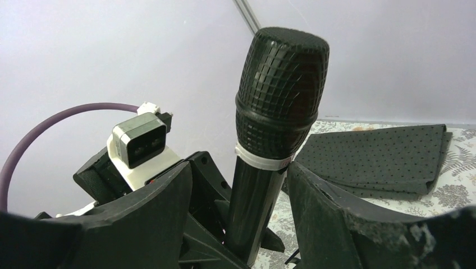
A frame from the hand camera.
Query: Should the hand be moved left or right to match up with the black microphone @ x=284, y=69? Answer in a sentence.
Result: Relative to the end effector, the black microphone @ x=284, y=69 falls on the right.
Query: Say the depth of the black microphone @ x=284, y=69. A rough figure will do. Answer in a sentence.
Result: The black microphone @ x=284, y=69 sits 0.10 metres from the camera.
